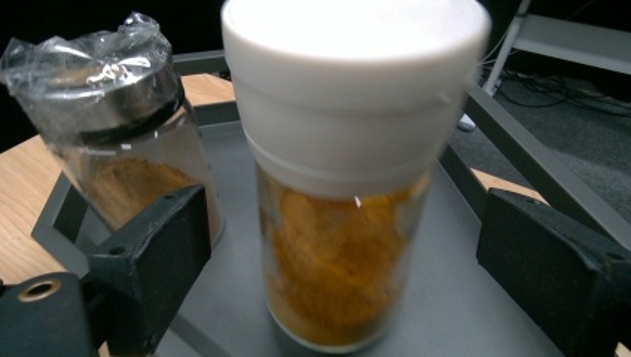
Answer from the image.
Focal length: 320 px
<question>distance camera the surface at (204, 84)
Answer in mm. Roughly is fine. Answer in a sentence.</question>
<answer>Relative to the camera, the surface at (204, 84) sits at a depth of 471 mm.</answer>
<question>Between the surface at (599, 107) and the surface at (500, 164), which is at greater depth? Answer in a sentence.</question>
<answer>Looking at the surface at (599, 107) and the surface at (500, 164), the one further back is the surface at (599, 107).</answer>
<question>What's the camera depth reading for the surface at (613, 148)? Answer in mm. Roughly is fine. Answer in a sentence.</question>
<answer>The surface at (613, 148) has a depth from the camera of 1532 mm.</answer>
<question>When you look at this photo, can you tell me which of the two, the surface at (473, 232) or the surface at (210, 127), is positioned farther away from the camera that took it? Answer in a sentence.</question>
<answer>Seen from the camera, of the surface at (473, 232) and the surface at (210, 127) the further one is the surface at (210, 127).</answer>
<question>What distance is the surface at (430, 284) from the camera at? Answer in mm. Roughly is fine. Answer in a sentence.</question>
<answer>The depth of the surface at (430, 284) is 195 mm.</answer>
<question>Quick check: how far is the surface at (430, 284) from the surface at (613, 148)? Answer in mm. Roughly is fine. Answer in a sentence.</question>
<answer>The surface at (613, 148) lies at a distance from the surface at (430, 284) of about 1919 mm.</answer>
